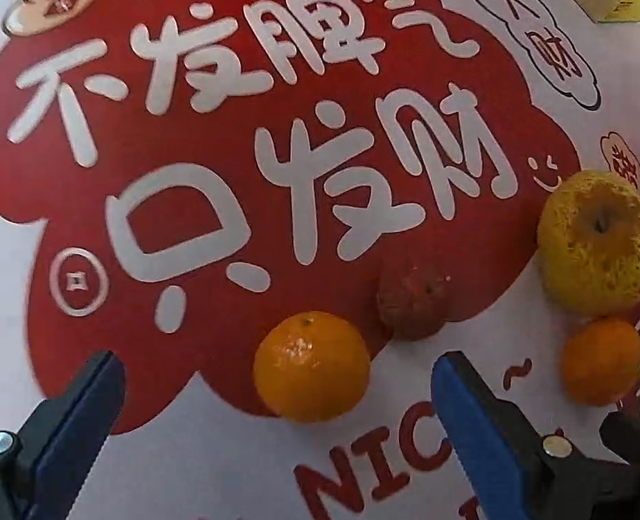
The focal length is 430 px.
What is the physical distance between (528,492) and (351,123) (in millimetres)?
180

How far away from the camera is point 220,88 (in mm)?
197

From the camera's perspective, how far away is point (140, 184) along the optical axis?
6.89 inches

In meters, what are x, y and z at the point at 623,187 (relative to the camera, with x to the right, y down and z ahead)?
(0.144, -0.031, 0.162)

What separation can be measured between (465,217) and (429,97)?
0.236 feet

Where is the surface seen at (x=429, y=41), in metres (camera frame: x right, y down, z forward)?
(0.072, -0.135, 0.237)

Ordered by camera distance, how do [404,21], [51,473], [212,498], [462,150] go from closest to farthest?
[51,473] < [212,498] < [462,150] < [404,21]

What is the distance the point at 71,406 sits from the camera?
8.2 centimetres

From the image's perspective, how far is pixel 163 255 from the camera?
169 mm

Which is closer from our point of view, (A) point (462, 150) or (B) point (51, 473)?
(B) point (51, 473)

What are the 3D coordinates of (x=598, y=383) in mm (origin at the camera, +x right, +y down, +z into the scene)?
(133, 58, 164)

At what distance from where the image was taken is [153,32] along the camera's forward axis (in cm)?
19.9

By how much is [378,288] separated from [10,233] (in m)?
0.17

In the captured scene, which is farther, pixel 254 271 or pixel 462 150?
pixel 462 150

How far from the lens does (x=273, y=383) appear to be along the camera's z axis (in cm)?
13.6

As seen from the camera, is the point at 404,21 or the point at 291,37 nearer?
the point at 291,37

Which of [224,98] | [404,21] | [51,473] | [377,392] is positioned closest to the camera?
[51,473]

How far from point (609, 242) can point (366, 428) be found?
0.442 ft

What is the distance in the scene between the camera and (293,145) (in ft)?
0.64

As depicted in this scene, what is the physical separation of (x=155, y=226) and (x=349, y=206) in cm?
8.6

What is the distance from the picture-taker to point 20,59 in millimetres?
179

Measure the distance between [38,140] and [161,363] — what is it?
125 millimetres

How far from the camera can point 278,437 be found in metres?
0.16
